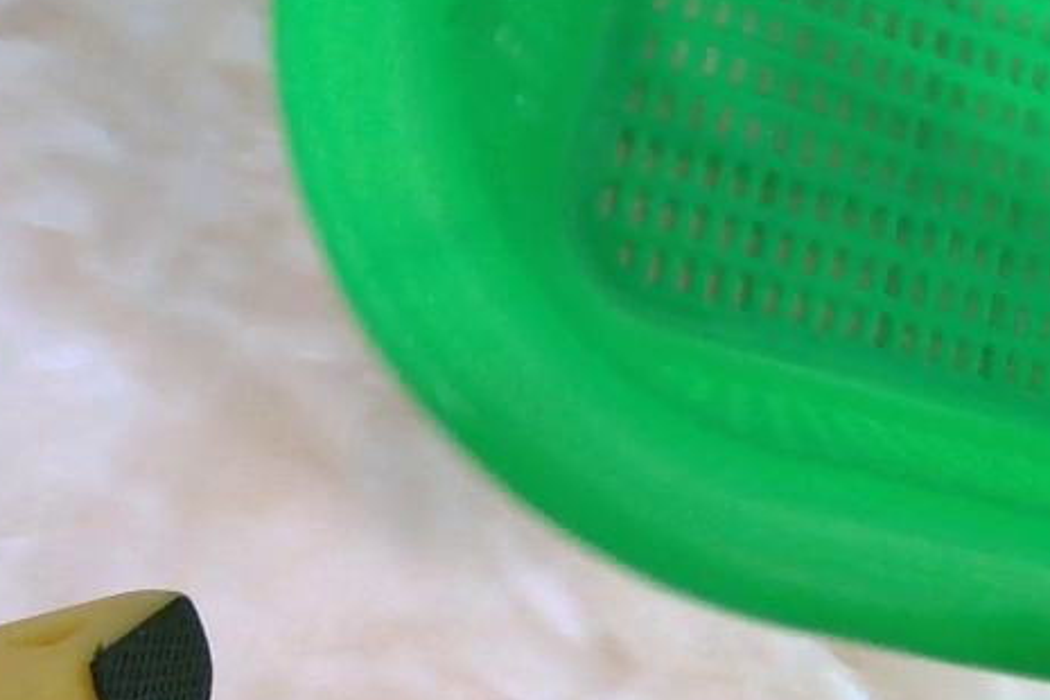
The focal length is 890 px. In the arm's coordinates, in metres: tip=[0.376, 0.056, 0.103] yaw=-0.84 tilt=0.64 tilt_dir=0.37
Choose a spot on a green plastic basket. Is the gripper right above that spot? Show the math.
Green plastic basket: at (841, 170)
Going straight down, the gripper lands at: (530, 547)
Error right in the image: about 0.068 m
Error up in the image: about 0.083 m
Image right, in the arm's axes = (cos(yaw), sin(yaw)) = (cos(-0.84), sin(-0.84)) = (0.667, -0.745)
Image up, in the arm's axes = (-sin(yaw), cos(yaw)) = (0.745, 0.667)
Move = error right * image right + error up * image up = 0.068 * (0.667, -0.745) + 0.083 * (0.745, 0.667) = (0.107, 0.005) m
New position = tip + move = (0.376, 0.056) + (0.107, 0.005) = (0.483, 0.061) m
Length of the move = sqrt(0.107^2 + 0.005^2) = 0.107 m
Lined up (within 0.02 m)? 0.107 >= 0.02, so no
